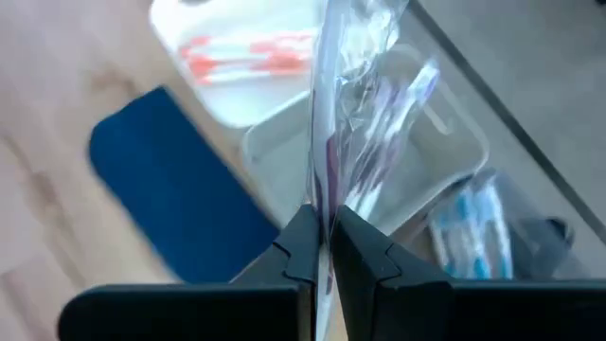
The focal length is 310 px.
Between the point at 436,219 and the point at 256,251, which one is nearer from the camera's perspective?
the point at 256,251

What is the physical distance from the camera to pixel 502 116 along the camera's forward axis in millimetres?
1491

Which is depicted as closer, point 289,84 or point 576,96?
point 289,84

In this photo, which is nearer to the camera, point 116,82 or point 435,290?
point 435,290

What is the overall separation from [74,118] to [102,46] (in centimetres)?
8.3

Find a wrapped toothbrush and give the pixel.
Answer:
[352, 104]

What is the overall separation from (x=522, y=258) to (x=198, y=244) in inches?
13.05

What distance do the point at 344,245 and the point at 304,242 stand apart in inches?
0.51

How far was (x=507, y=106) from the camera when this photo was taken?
1522mm

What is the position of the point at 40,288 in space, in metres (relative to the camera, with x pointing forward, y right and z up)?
(0.252, -0.216, -0.100)

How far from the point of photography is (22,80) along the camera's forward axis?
0.956 ft

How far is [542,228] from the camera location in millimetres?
317

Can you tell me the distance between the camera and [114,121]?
29.6 centimetres

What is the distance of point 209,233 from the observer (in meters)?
0.286

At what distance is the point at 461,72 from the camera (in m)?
1.517

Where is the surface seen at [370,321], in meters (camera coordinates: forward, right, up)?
(0.064, 0.015, -0.032)

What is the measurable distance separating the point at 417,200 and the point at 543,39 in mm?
2016

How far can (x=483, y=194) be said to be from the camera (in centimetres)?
27.8
